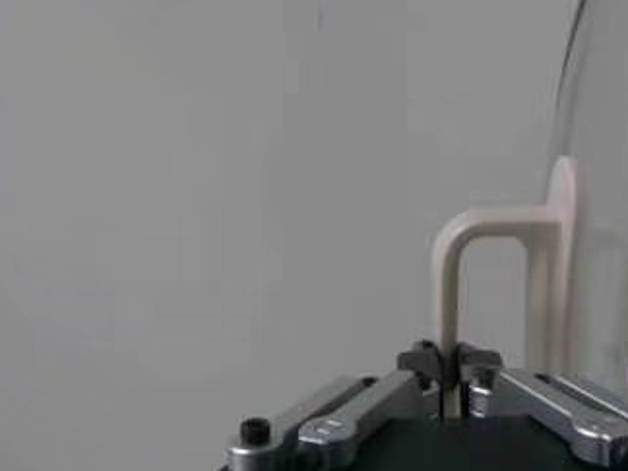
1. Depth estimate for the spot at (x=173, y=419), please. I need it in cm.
59.7 cm
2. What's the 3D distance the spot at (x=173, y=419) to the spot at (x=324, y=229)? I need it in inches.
8.6 in
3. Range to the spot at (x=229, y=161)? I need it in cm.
56.3 cm
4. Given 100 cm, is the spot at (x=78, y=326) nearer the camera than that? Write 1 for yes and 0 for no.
1
